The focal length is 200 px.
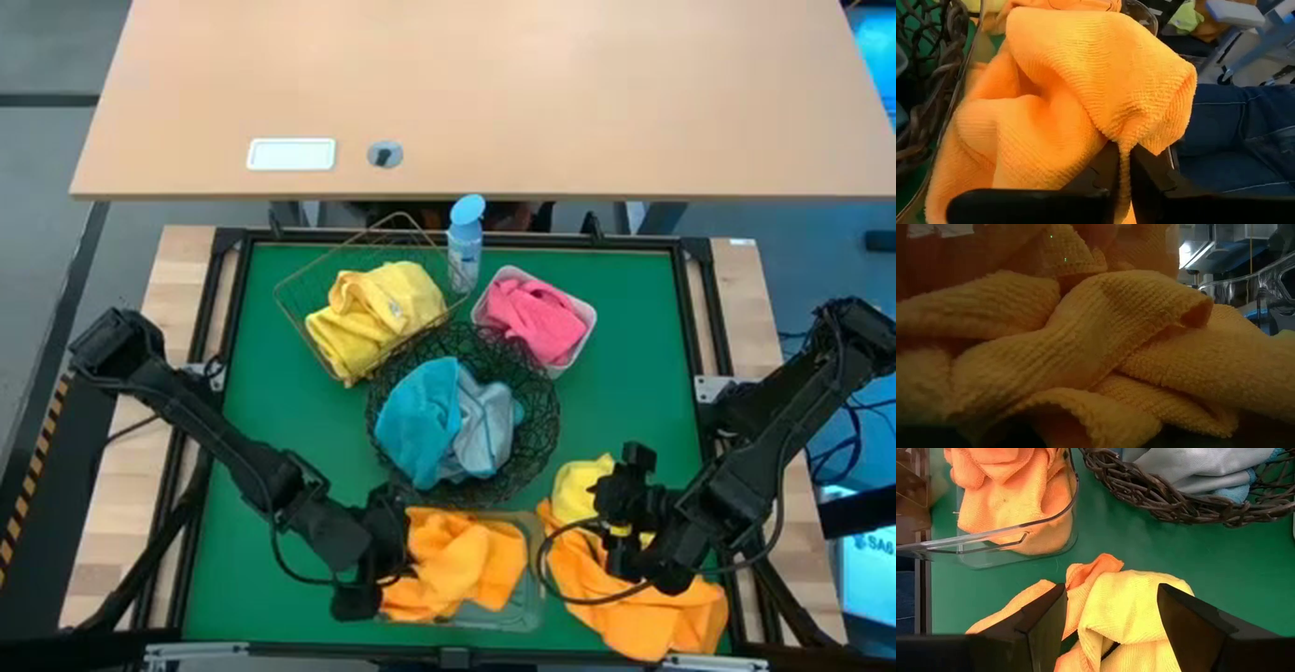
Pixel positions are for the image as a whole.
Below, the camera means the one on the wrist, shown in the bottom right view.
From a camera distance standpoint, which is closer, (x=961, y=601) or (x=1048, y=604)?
(x=1048, y=604)

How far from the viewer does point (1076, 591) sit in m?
0.19

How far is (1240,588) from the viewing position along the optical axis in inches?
9.07

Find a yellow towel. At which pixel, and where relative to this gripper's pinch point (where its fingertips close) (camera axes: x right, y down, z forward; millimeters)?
(1127, 603), offset (18, 20, 70)

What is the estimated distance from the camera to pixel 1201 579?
0.768 feet

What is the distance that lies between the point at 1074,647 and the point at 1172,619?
0.12 metres

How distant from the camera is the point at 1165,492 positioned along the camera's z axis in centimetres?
14.3

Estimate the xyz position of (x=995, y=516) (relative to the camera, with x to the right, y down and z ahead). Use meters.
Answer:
(-0.111, -0.050, 0.224)

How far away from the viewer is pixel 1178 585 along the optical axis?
0.18 m

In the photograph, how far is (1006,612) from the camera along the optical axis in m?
0.20

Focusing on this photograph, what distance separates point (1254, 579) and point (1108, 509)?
193 mm

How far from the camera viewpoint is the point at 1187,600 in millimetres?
81

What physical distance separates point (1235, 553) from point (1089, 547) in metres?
0.18

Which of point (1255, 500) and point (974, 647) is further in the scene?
point (1255, 500)

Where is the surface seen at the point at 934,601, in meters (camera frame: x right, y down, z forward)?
(-0.188, 0.048, 0.233)

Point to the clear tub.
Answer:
(1020, 535)

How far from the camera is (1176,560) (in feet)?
0.79

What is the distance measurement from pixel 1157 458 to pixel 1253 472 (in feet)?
0.40

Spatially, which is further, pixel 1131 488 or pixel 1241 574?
pixel 1241 574
